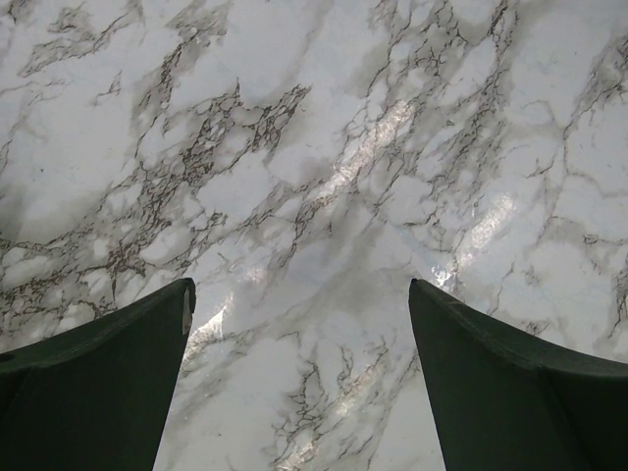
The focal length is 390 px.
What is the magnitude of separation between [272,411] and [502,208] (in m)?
0.241

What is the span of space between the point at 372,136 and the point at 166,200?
0.552 feet

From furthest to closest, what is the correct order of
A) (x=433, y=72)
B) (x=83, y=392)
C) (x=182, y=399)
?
(x=433, y=72), (x=182, y=399), (x=83, y=392)

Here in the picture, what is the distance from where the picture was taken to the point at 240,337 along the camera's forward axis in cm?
28.5

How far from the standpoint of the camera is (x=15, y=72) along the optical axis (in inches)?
11.42

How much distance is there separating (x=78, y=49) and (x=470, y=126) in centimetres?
31.8

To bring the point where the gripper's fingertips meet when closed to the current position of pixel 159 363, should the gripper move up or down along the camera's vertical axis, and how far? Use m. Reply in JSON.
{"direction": "down", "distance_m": 0.019}

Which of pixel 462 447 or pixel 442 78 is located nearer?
pixel 462 447

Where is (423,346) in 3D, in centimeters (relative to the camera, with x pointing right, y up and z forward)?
(3.7, -3.7, 13.3)

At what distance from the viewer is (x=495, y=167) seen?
314 millimetres

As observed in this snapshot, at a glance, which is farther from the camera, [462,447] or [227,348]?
[227,348]

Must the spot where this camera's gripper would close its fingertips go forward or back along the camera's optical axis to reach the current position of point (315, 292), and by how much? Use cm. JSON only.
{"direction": "forward", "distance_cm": 14.4}

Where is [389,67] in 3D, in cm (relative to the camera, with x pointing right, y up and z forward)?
(6.0, 14.3, 31.5)

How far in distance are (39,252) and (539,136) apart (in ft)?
1.327

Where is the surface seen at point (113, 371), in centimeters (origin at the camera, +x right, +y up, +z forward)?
(-4.9, -3.1, 9.1)

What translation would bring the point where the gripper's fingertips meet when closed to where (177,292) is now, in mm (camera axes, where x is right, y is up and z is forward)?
(-41, 1, -18)

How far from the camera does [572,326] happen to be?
30.7 cm

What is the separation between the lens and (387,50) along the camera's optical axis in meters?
0.316

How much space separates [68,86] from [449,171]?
306mm

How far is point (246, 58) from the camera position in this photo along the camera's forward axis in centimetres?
30.6

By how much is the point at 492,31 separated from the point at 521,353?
338 mm

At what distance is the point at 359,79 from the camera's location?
0.312m

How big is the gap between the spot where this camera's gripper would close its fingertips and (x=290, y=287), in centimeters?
14.4

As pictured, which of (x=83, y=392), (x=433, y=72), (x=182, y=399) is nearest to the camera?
(x=83, y=392)

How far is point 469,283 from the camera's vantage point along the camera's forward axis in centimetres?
30.3

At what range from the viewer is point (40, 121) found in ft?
0.945

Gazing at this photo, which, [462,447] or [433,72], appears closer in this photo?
[462,447]
